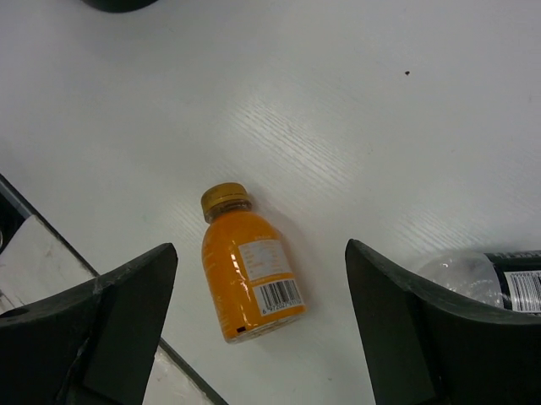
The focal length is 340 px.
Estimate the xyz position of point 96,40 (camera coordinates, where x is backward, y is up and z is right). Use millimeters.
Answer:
(-354, 176, -188)

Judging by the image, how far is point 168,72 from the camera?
0.33m

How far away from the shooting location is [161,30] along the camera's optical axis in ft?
1.10

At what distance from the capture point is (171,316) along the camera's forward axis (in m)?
0.31

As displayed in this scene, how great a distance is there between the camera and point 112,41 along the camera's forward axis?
0.35 meters

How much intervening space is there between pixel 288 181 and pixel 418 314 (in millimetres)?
221

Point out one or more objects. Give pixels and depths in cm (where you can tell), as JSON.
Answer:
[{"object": "orange bottle", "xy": [249, 275], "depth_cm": 22.3}, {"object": "rail", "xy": [34, 245], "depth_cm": 34.8}, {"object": "clear dark-labelled bottle", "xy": [487, 283]}]

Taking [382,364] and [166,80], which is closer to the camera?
[382,364]

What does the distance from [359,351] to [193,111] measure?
0.26m

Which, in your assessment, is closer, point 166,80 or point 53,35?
point 166,80

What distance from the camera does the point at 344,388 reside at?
0.27 m

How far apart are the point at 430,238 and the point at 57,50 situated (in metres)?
0.43

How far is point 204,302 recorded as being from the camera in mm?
301

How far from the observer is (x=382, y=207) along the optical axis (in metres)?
0.27

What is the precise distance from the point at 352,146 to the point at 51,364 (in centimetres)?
25.7

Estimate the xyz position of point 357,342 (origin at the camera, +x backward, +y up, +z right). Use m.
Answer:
(-0.269, -0.111, 0.069)

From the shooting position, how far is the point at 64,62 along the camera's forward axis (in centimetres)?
36.1

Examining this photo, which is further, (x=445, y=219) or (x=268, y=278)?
(x=445, y=219)
